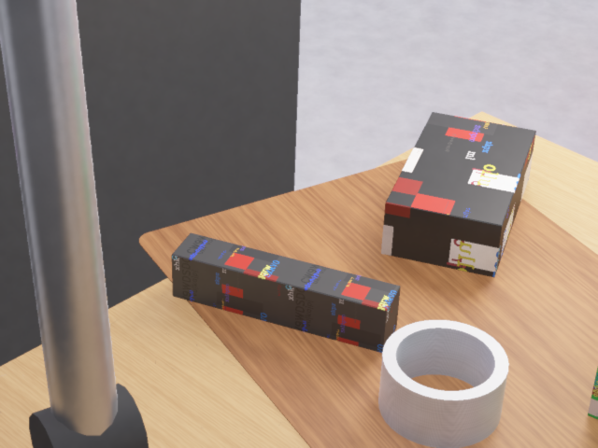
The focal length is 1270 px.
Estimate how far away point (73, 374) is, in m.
0.752
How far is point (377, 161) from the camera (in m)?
2.953
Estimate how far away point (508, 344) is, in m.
1.062
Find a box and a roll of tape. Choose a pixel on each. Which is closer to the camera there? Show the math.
Box: pixel (286, 291), depth ≈ 105.2 cm
Roll of tape: pixel (440, 408), depth ≈ 93.4 cm
Compare the depths: 93.4 < 105.2
Answer: roll of tape
